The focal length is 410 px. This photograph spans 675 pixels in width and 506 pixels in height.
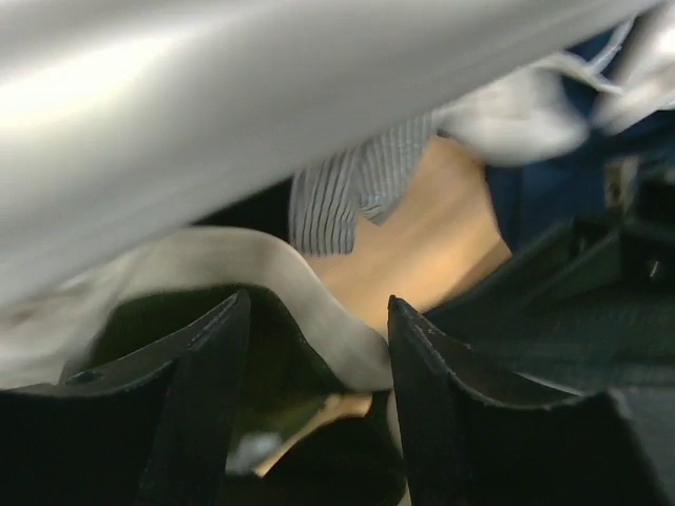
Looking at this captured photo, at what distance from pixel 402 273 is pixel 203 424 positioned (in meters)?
0.44

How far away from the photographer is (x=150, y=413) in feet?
0.23

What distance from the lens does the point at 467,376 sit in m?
0.08

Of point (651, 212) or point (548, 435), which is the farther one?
point (651, 212)

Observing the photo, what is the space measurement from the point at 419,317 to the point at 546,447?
7.5 cm

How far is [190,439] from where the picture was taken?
9.1cm

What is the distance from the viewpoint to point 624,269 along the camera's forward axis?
133mm

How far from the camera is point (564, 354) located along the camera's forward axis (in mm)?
117

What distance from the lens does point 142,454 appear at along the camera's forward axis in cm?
6.9

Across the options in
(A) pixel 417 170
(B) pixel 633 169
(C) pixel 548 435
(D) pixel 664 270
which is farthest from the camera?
(A) pixel 417 170

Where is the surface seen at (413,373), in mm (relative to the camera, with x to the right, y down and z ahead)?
(20, 30, 105)

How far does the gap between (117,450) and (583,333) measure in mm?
120

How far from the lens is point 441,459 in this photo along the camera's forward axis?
3.02 inches

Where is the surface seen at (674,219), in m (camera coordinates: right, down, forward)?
(0.120, -0.013, 0.145)

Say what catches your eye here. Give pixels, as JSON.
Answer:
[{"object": "beige waistband", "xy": [212, 248]}]

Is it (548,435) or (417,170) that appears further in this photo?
(417,170)

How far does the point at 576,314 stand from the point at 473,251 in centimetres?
43.7

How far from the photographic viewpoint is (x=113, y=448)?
0.06 m
